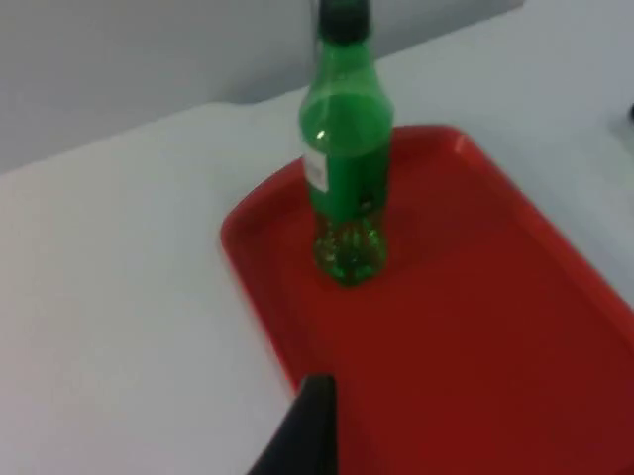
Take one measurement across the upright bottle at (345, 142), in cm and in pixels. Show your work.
True span ≈ 5.6 cm
Edges: (303, 142), (390, 142)
Span in pixels = 390 - 303 = 87 px
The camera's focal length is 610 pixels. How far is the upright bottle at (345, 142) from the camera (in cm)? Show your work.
Depth = focal length × true span / span in pixels = 610 × 5.6 / 87 = 39.3 cm
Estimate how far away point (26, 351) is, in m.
0.494
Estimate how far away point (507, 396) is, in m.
0.448
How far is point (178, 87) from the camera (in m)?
0.628
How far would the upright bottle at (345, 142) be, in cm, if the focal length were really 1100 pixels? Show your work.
Depth = focal length × true span / span in pixels = 1100 × 5.6 / 87 = 70.8 cm
